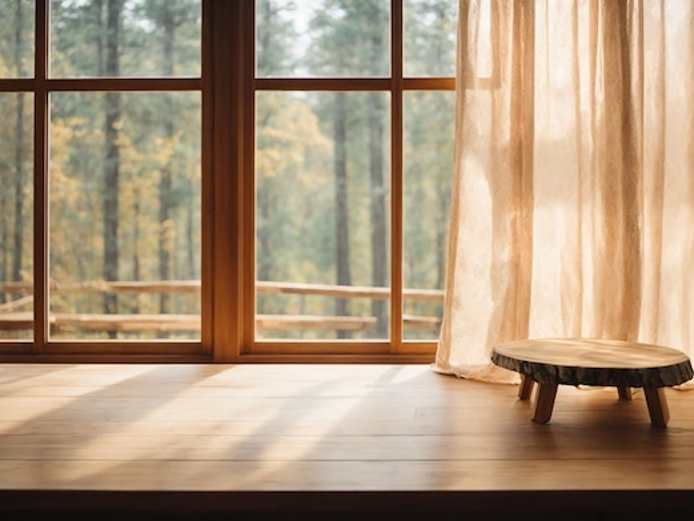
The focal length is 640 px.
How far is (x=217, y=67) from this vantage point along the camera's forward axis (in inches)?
112

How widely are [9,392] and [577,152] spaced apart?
7.57 feet

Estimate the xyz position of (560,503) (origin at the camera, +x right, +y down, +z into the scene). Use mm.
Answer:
(468, 532, 1405)

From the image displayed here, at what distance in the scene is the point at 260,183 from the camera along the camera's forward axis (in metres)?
5.22

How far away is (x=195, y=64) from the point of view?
4.25m

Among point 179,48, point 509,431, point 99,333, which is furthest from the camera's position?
point 99,333

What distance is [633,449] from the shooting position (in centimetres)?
169

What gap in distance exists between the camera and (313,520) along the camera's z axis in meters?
1.48

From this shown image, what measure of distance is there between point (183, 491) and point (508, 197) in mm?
1681

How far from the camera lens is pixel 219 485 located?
1424 millimetres

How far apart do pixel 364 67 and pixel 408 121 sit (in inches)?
22.0

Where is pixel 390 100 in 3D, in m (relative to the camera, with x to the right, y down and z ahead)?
(0.20, -0.71, 2.84)

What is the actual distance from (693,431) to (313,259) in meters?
3.73

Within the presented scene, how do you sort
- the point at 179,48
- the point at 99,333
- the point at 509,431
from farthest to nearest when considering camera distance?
the point at 99,333 → the point at 179,48 → the point at 509,431

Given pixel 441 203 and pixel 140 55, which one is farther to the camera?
pixel 441 203

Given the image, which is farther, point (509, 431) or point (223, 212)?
point (223, 212)

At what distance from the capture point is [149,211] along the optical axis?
4.92 m

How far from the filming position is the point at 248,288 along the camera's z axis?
289 centimetres

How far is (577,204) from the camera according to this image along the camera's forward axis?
248cm

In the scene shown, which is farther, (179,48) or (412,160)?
(412,160)

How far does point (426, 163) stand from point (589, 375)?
11.4ft

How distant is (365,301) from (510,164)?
2718mm

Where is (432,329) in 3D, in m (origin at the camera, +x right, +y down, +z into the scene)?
(0.63, 0.51, 4.72)
